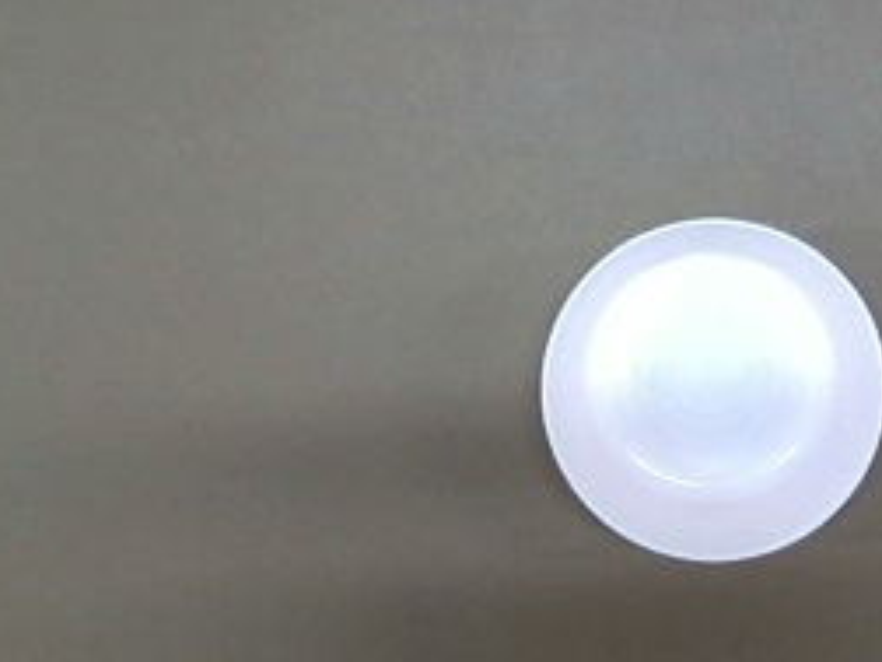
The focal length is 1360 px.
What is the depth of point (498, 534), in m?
0.53
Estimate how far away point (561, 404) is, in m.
0.53
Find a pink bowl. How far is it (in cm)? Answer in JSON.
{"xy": [712, 390], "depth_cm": 52.7}
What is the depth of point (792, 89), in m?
0.52
